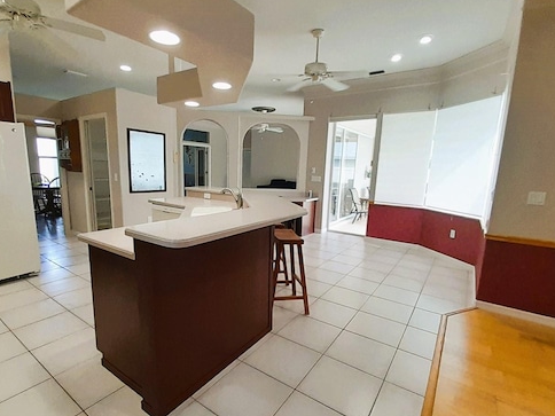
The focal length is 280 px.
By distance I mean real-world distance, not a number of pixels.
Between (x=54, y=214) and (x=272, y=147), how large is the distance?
6301 millimetres

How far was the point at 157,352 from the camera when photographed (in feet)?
4.87

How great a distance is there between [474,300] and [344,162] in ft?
12.6

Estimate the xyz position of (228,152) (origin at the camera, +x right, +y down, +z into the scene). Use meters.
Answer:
(-1.05, -1.14, 5.74)

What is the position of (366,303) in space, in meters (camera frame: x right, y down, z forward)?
(0.90, 1.00, 3.10)

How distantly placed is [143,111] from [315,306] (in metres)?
4.11

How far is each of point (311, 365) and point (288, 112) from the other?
26.7ft

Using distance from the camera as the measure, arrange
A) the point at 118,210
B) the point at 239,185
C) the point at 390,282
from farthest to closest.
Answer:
1. the point at 239,185
2. the point at 118,210
3. the point at 390,282

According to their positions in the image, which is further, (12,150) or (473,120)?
(473,120)

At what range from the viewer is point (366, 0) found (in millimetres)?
2706

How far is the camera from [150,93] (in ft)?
20.2

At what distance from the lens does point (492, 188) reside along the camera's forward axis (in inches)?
122

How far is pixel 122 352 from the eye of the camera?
173 cm

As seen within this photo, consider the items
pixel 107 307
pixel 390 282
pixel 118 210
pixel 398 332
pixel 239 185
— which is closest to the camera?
pixel 107 307

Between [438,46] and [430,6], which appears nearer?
[430,6]

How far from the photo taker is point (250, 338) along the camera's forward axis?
2.22m

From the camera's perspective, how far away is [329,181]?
232 inches

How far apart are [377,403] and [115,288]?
1.77 metres

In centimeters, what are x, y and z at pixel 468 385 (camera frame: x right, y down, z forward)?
(125, 118, 205)

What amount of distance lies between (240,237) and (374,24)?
2.86 m

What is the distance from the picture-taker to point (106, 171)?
16.1ft

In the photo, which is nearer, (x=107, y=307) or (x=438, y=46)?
(x=107, y=307)

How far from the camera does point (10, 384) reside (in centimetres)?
166
